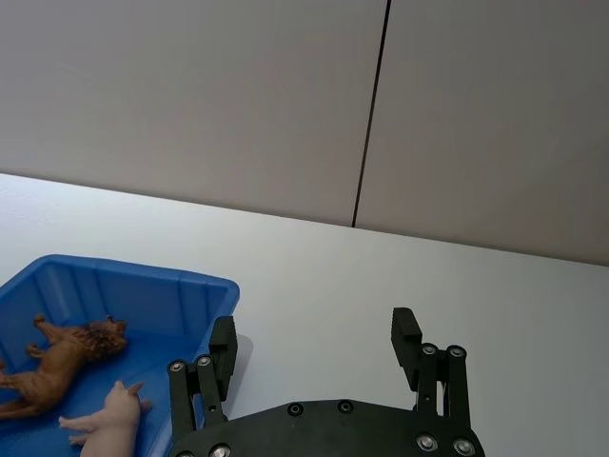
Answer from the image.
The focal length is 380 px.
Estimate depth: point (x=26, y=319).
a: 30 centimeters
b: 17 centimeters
a: 30 centimeters
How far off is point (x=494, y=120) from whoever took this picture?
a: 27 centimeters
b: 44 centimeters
b: 44 centimeters
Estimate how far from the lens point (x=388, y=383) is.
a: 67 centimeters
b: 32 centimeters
b: 32 centimeters
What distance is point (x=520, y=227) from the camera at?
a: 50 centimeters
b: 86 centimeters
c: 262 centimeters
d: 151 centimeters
a: 50 centimeters
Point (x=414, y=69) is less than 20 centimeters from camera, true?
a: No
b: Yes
a: No
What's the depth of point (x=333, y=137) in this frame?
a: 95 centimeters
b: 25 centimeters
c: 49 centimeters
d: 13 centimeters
c: 49 centimeters
